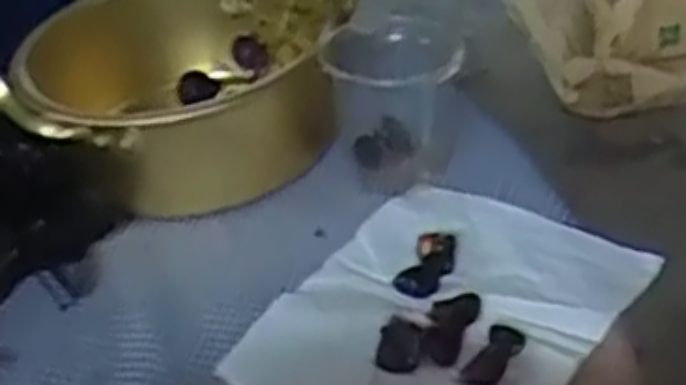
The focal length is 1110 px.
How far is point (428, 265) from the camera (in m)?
0.506
